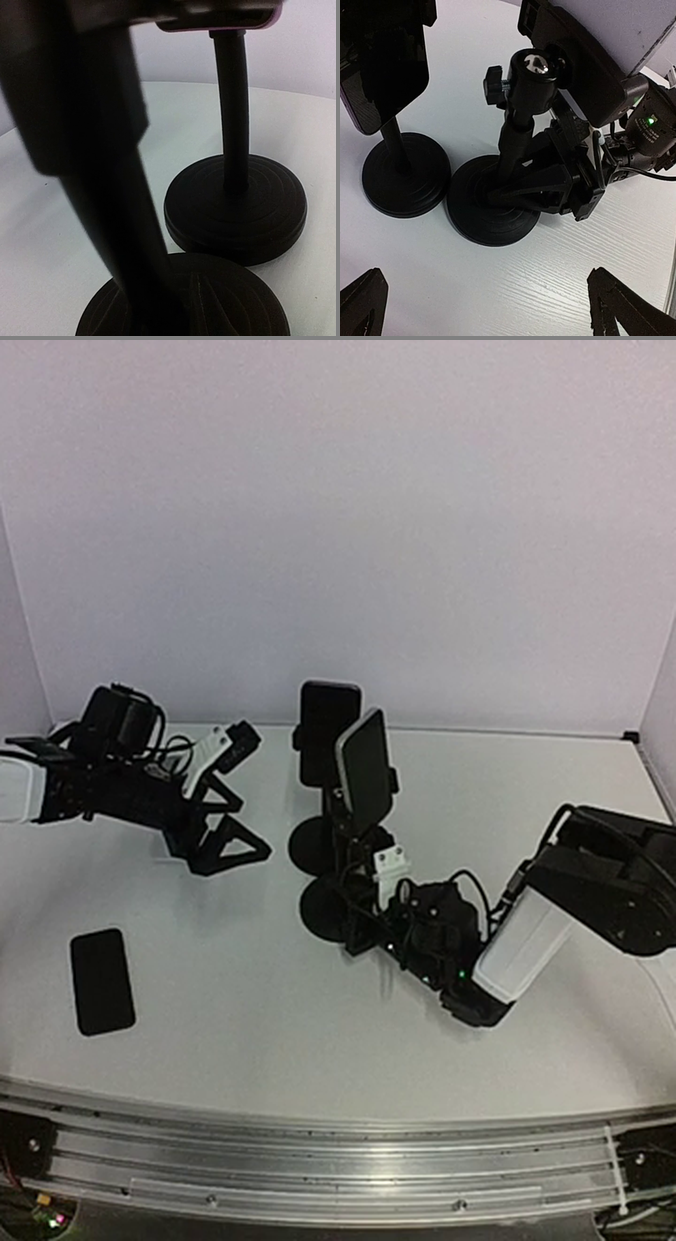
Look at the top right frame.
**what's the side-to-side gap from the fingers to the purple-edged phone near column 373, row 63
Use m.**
left: 0.065 m

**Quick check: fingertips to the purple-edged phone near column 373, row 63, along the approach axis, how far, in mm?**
71 mm

